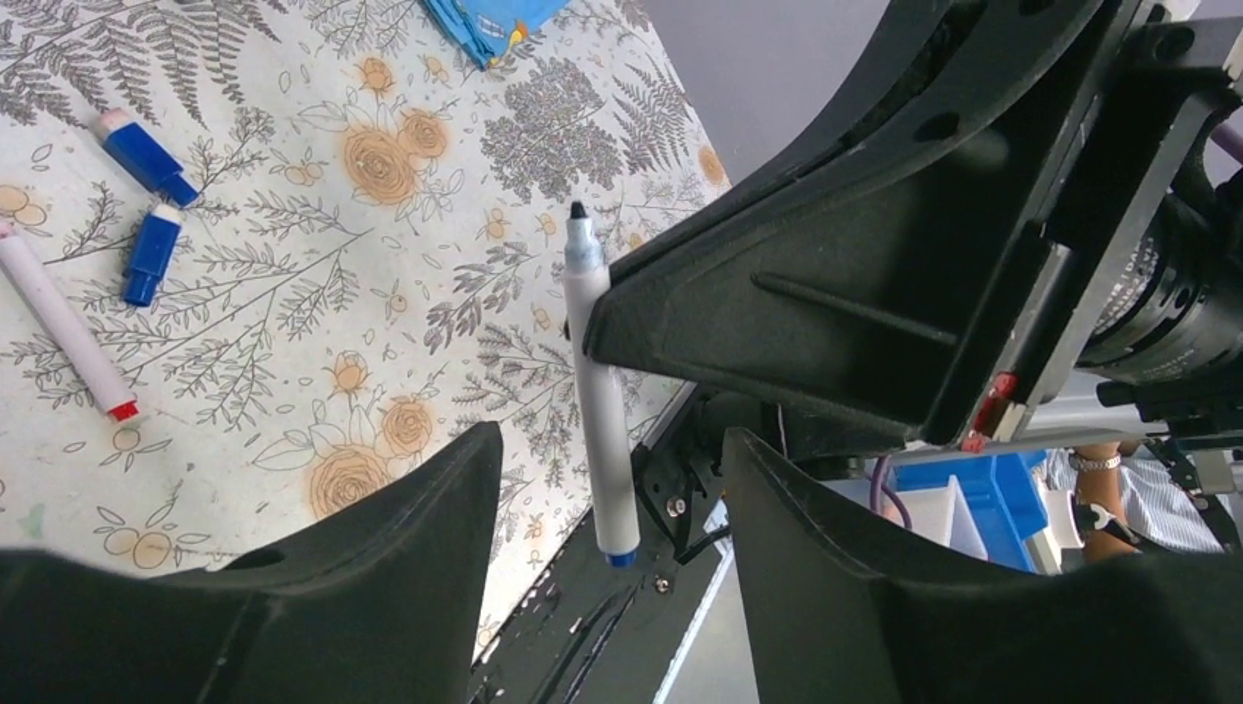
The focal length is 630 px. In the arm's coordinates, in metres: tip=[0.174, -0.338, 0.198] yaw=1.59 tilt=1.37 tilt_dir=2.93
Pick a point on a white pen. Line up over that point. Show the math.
White pen: at (601, 404)
Spot straight below the gripper: (288, 515)
Gap right in the image ≈ -0.017 m (measured in the arm's xy plane; from this camera angle, the point appears right of the landing spot)
Gap up in the image ≈ 0.002 m
Image right, in the arm's axes = (cos(yaw), sin(yaw)) = (cos(1.59), sin(1.59)) = (-0.019, 1.000)
Image up, in the arm's axes = (-sin(yaw), cos(yaw)) = (-1.000, -0.019)
Move = gap right × image right + gap up × image up = -0.017 × (-0.019, 1.000) + 0.002 × (-1.000, -0.019) = (-0.002, -0.017) m
Target = tip + move = (0.174, -0.338) + (-0.002, -0.017) = (0.172, -0.355) m
Distance to move = √((-0.002)² + (-0.017)²) = 0.017 m
Lined up before the move (within 0.02 m)? 0.017 < 0.02, so yes
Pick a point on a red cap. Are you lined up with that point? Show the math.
Red cap: at (126, 409)
Spot straight below the gripper: (288, 515)
Gap right in the image ≈ -0.065 m
Gap up in the image ≈ 0.030 m
Image right, in the arm's axes = (cos(yaw), sin(yaw)) = (cos(1.59), sin(1.59)) = (-0.019, 1.000)
Image up, in the arm's axes = (-sin(yaw), cos(yaw)) = (-1.000, -0.019)
Move = gap right × image right + gap up × image up = -0.065 × (-0.019, 1.000) + 0.030 × (-1.000, -0.019) = (-0.029, -0.066) m
Target = tip + move = (0.174, -0.338) + (-0.029, -0.066) = (0.145, -0.404) m
Distance to move = √((-0.029)² + (-0.066)²) = 0.072 m
Lined up (within 0.02 m)? 0.072 ≥ 0.02, so no
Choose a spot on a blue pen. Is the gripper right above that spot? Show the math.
Blue pen: at (131, 145)
Spot straight below the gripper: (288, 515)
Gap right in the image ≈ -0.090 m
Gap up in the image ≈ 0.132 m
Image right, in the arm's axes = (cos(yaw), sin(yaw)) = (cos(1.59), sin(1.59)) = (-0.019, 1.000)
Image up, in the arm's axes = (-sin(yaw), cos(yaw)) = (-1.000, -0.019)
Move = gap right × image right + gap up × image up = -0.090 × (-0.019, 1.000) + 0.132 × (-1.000, -0.019) = (-0.130, -0.093) m
Target = tip + move = (0.174, -0.338) + (-0.130, -0.093) = (0.044, -0.431) m
Distance to move = √((-0.130)² + (-0.093)²) = 0.160 m
Lined up (within 0.02 m)? 0.160 ≥ 0.02, so no
